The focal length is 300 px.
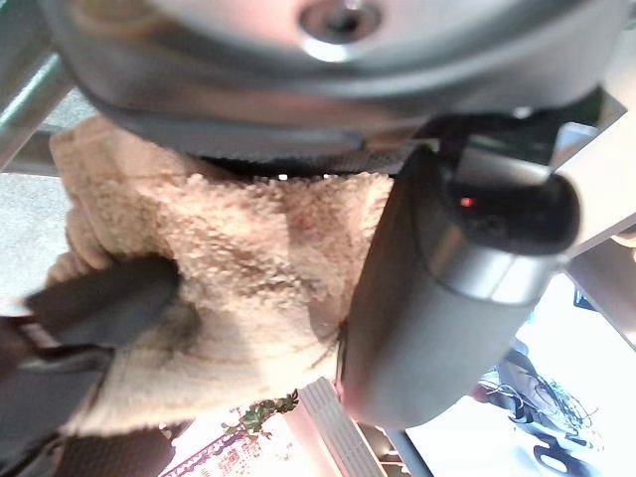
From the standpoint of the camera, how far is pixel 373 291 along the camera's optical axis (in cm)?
7.4

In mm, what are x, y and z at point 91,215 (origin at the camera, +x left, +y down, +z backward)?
(78, -12, -97)

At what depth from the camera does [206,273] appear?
3.62 inches

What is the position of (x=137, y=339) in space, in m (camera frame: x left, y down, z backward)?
(0.063, 0.028, -0.097)

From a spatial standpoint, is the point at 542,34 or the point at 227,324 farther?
the point at 227,324

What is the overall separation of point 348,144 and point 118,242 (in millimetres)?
82

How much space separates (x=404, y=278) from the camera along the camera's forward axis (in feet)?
0.206

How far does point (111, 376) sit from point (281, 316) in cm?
5.9

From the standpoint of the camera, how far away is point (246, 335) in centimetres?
10.0

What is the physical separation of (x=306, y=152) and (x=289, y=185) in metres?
0.018

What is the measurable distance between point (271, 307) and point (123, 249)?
0.167 ft

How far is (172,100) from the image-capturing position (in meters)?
0.051

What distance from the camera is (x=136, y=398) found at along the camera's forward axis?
0.101 metres

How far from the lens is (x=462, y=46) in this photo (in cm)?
4.2

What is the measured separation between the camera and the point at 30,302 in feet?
0.266

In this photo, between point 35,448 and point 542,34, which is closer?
point 542,34

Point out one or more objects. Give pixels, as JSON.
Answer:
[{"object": "cloth", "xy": [248, 258]}]
